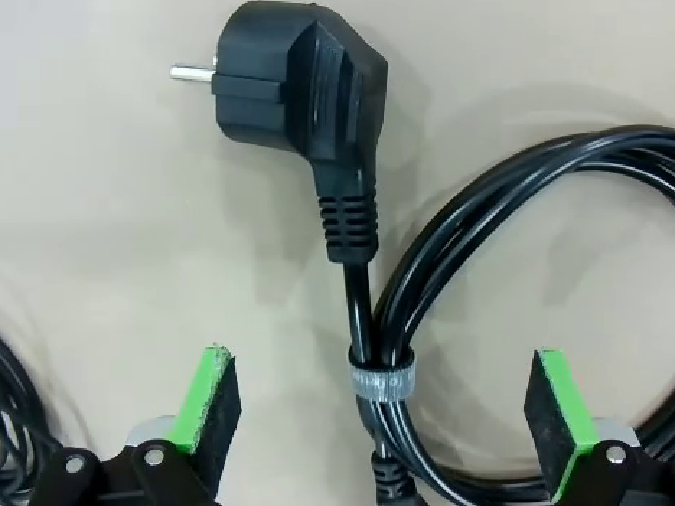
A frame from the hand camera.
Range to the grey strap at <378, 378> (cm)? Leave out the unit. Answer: 15
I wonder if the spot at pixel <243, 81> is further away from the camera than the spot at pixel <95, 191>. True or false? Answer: False
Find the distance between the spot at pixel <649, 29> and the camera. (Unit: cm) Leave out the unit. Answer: 13
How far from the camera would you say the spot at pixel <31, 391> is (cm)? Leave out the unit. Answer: 19
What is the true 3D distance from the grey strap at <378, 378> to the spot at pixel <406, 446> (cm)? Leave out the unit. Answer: 3
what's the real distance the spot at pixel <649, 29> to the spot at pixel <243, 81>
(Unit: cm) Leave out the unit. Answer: 12
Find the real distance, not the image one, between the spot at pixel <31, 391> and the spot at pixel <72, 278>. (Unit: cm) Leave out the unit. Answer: 6
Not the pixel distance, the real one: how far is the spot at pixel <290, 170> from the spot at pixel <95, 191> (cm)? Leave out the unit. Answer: 7
